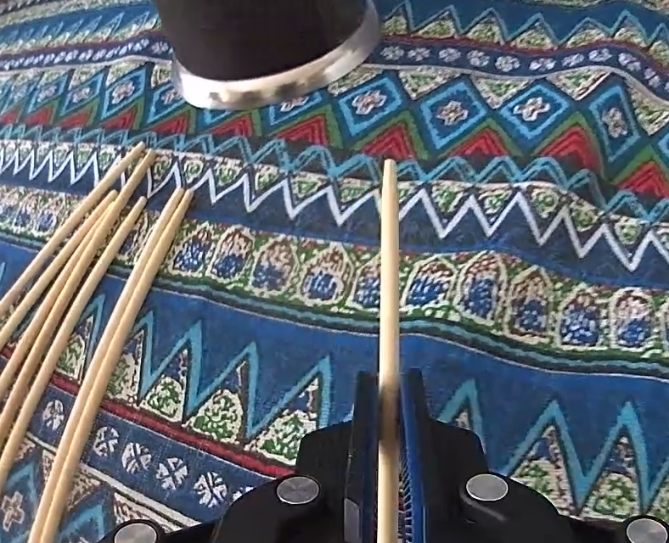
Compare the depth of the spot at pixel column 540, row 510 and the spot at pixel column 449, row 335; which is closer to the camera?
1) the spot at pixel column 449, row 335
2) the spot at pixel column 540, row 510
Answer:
2) the spot at pixel column 540, row 510
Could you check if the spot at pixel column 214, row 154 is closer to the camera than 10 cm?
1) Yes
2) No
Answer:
2) No
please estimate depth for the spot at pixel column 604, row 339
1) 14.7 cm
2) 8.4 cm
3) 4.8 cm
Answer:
1) 14.7 cm
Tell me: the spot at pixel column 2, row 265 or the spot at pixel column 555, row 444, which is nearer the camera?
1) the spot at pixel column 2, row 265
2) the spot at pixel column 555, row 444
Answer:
2) the spot at pixel column 555, row 444
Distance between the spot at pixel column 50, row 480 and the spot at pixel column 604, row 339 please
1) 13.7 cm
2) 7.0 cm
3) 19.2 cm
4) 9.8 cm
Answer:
3) 19.2 cm
